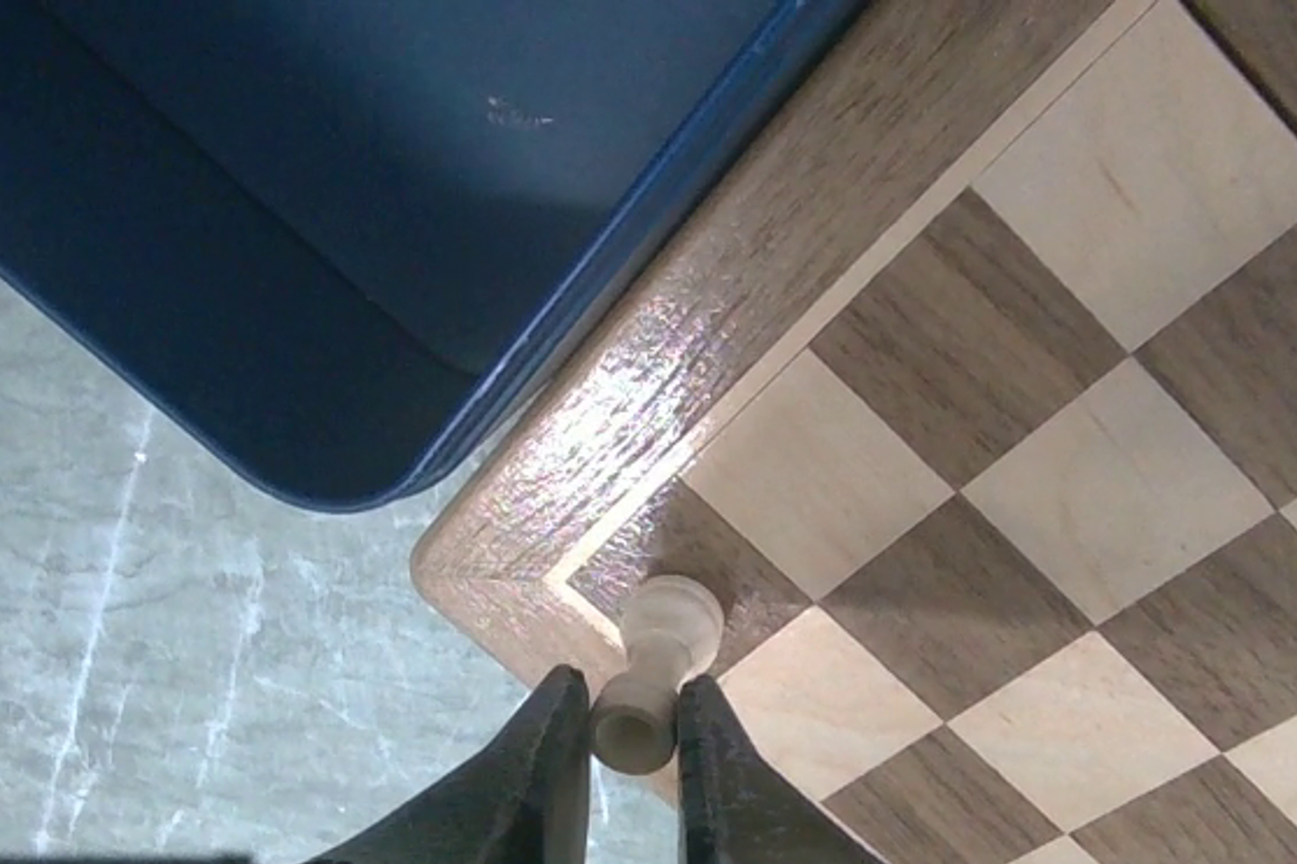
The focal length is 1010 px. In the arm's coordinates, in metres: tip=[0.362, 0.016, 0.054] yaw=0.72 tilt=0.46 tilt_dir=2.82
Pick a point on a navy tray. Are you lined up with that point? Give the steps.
Navy tray: at (394, 210)
Going straight down, the gripper lands at: (656, 653)
Offset right in the image ≈ -0.056 m
Offset up in the image ≈ 0.058 m
Image right, in the arm's axes = (cos(yaw), sin(yaw)) = (cos(0.72), sin(0.72)) = (0.752, 0.659)
Image up, in the arm's axes = (-sin(yaw), cos(yaw)) = (-0.659, 0.752)
Move = offset right × image right + offset up × image up = -0.056 × (0.752, 0.659) + 0.058 × (-0.659, 0.752) = (-0.080, 0.007) m
Goal = tip + move = (0.362, 0.016) + (-0.080, 0.007) = (0.282, 0.023) m
Length of the move = √((-0.080)² + 0.007²) = 0.080 m
Lined up (within 0.02 m)? 0.080 ≥ 0.02, so no
